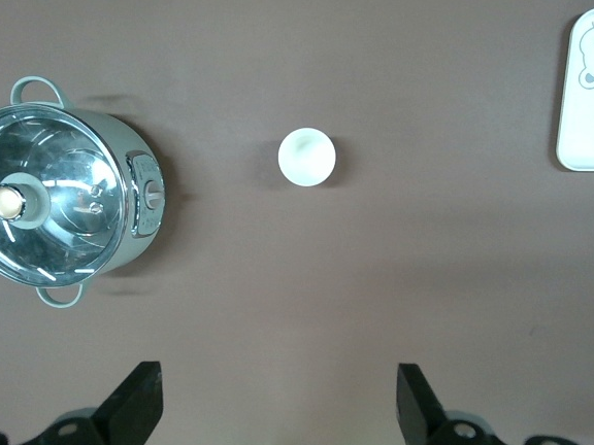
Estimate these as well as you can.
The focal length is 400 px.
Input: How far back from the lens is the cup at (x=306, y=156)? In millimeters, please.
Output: 558 millimeters
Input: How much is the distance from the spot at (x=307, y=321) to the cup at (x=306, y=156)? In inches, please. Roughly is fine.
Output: 11 inches
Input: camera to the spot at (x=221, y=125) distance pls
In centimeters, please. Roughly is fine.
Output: 63 centimeters
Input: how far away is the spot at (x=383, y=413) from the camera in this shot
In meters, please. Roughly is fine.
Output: 0.67 meters
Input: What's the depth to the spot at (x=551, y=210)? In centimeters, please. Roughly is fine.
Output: 60 centimeters
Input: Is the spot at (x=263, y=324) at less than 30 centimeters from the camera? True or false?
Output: false
